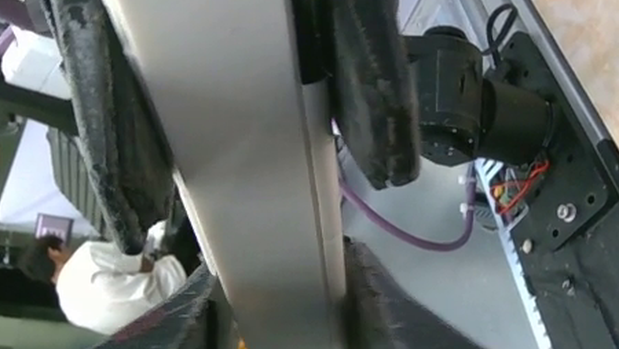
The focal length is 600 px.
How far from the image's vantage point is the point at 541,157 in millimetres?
466

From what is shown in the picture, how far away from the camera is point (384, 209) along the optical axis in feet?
2.428

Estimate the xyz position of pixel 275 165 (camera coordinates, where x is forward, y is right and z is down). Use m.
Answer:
(0.083, -0.005, -0.001)

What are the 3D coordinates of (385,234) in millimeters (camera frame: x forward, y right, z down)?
(715, 92, 72)

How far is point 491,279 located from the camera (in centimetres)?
51.2

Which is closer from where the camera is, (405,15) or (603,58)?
(603,58)

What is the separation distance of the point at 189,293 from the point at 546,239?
39.9 centimetres

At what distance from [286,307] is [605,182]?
14.37 inches

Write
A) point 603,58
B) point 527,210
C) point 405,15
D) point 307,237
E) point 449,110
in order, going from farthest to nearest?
point 405,15, point 527,210, point 603,58, point 449,110, point 307,237

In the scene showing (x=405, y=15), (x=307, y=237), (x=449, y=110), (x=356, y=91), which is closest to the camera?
(x=356, y=91)

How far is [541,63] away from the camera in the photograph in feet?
1.623

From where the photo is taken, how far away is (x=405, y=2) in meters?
0.748

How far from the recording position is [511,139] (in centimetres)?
45.3

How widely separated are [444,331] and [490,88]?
0.384 metres

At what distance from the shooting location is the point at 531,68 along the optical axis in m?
0.505

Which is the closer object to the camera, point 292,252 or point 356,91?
point 356,91

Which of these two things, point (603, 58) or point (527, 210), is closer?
point (603, 58)

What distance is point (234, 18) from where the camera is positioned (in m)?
0.066

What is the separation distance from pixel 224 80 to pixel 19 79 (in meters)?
0.389

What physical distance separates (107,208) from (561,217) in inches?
16.72

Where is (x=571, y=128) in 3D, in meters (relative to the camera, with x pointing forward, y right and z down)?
(0.448, 0.199, -0.035)

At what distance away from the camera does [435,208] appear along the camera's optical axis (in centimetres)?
62.5
